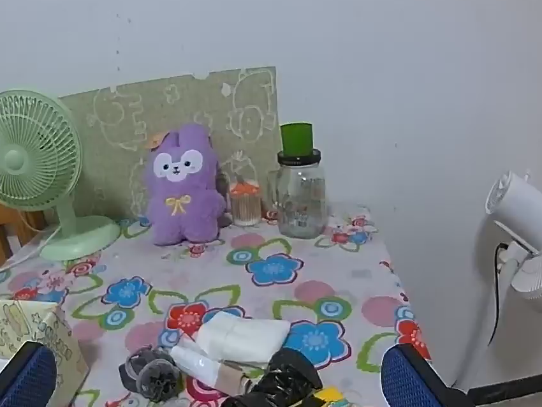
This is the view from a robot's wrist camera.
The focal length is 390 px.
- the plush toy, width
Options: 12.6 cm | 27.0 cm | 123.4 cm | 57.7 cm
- 12.6 cm
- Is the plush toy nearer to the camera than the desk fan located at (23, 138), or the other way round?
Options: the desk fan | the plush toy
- the desk fan
